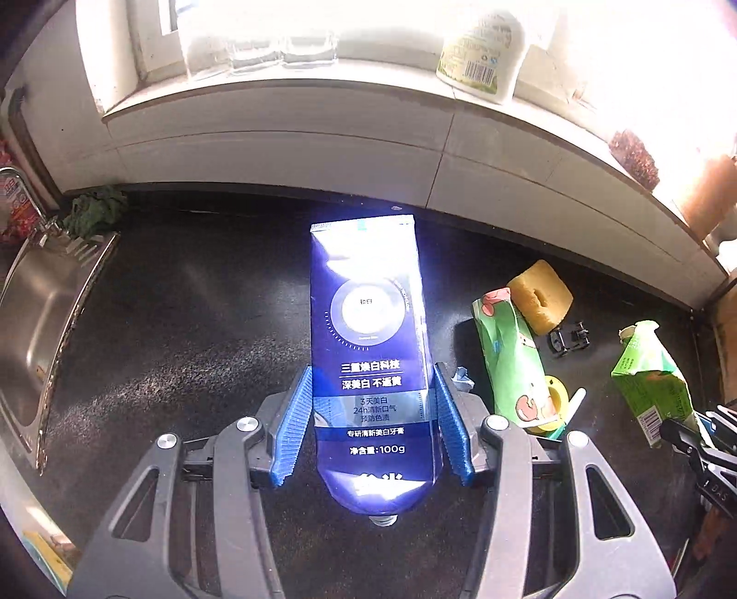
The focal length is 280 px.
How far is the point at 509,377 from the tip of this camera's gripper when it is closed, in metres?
0.125

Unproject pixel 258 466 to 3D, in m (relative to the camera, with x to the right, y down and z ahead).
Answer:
(-0.030, 0.045, 0.062)

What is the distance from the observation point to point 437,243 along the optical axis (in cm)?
32.3

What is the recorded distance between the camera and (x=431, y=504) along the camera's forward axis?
19.0 centimetres

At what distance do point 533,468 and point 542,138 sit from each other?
26.3 centimetres

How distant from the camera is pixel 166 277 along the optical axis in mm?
276

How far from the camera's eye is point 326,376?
0.114 m

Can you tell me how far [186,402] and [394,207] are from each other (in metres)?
0.295

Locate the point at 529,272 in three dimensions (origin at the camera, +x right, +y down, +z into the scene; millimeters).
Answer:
(166, -27, 259)

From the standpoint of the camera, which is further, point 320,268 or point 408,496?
point 320,268

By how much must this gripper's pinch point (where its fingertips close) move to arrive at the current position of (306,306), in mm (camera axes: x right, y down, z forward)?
(-63, -27, 145)

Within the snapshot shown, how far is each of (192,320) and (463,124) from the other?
326 millimetres

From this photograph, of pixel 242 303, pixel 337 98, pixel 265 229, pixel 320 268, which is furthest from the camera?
pixel 265 229

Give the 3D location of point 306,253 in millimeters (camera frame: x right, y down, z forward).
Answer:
(-71, -50, 308)

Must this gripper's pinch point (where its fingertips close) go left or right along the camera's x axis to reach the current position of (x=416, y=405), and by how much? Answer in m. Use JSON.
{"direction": "right", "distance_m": 0.018}

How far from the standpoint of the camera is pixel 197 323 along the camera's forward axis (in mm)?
253

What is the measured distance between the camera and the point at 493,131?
20.5 centimetres

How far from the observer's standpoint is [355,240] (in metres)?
0.135

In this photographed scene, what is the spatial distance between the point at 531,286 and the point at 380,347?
8.01 inches

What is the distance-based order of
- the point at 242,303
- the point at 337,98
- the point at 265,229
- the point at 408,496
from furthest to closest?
the point at 265,229
the point at 242,303
the point at 337,98
the point at 408,496

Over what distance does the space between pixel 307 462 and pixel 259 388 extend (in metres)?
0.077

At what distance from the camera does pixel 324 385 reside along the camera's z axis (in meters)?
0.113

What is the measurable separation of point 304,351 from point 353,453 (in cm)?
16.1

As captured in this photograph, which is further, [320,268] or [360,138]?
[360,138]

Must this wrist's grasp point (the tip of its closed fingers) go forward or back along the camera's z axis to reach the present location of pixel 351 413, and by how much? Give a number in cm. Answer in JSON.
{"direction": "back", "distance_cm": 2.3}

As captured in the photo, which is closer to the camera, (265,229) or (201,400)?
(201,400)

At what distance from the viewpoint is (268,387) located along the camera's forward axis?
231 millimetres
